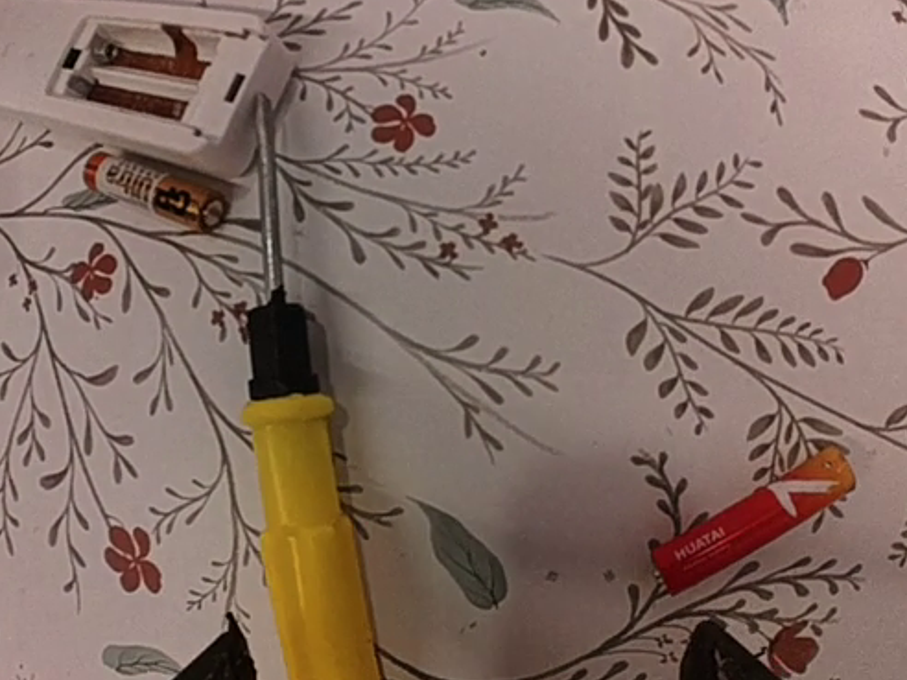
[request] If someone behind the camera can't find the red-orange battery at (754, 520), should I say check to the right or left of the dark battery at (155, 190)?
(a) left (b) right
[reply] b
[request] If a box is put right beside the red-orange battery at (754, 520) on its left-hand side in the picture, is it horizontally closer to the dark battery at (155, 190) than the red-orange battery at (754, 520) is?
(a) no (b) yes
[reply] b
